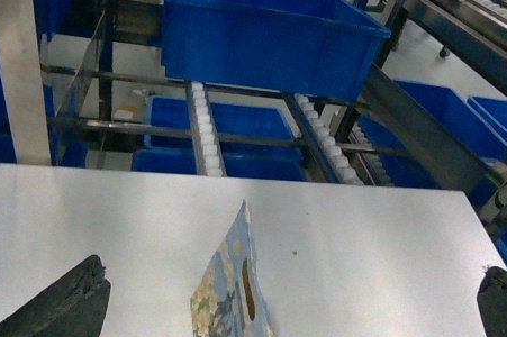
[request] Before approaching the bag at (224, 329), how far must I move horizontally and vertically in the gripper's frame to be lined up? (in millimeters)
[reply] left by 32; down by 209
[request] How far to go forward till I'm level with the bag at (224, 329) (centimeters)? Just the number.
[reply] 16
